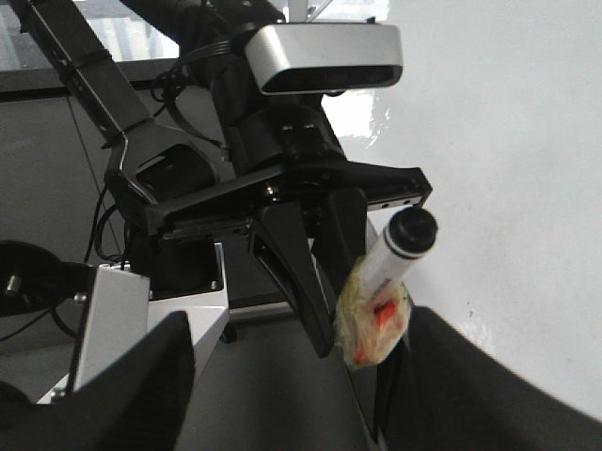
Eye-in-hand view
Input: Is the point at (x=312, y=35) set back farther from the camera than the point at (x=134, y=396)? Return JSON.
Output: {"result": true}
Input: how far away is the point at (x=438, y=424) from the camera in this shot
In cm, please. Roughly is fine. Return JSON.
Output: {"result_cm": 10}
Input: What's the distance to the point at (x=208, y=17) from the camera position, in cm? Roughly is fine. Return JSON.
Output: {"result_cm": 30}
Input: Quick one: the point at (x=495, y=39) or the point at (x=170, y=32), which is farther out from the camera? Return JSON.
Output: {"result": "point at (x=495, y=39)"}
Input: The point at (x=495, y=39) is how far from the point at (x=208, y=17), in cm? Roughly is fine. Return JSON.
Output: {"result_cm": 30}
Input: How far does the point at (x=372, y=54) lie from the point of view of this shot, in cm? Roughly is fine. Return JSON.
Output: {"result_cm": 21}
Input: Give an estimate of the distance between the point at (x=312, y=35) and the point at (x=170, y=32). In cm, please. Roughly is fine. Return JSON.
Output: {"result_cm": 16}
